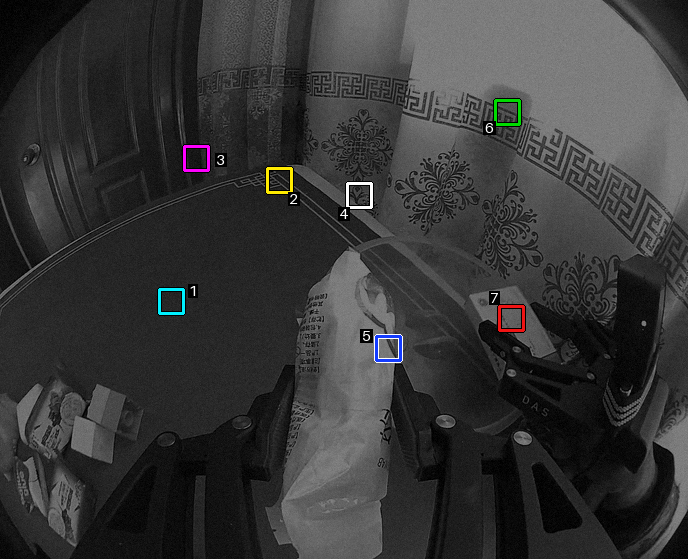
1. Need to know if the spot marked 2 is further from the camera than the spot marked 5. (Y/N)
Y
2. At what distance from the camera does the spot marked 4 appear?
Approx. 498 mm
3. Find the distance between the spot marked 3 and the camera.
Approx. 710 mm
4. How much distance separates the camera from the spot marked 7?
Approx. 198 mm
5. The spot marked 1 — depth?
Approx. 234 mm
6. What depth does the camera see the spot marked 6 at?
Approx. 218 mm
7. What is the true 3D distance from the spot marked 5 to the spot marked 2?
Approx. 412 mm
